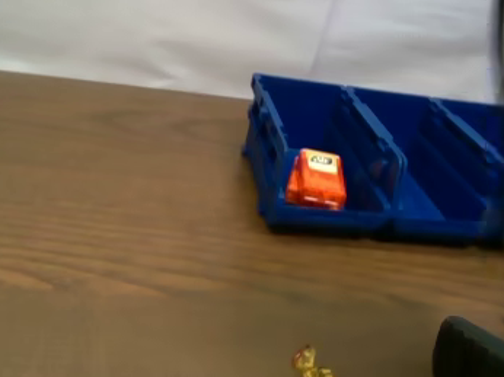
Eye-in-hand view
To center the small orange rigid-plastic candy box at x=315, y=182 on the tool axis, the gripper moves 8 centimetres to the right and 11 centimetres down.
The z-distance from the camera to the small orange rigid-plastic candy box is 39 centimetres.
